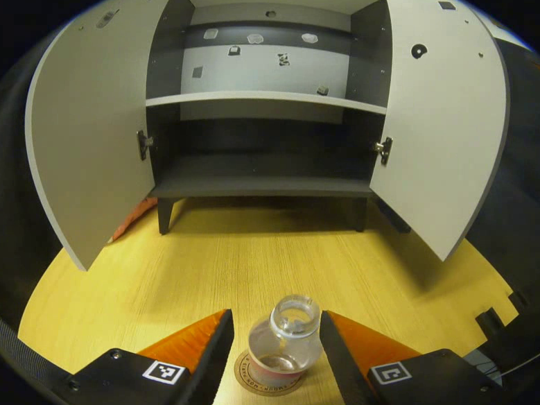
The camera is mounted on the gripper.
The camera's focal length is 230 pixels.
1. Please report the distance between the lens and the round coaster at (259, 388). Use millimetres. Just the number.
147
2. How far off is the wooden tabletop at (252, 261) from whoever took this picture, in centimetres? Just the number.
36.7
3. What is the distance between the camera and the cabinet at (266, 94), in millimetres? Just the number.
320
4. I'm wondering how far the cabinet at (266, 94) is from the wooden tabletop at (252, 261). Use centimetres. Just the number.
31.6
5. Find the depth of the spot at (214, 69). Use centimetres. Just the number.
51.1
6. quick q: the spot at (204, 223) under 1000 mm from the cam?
Yes.
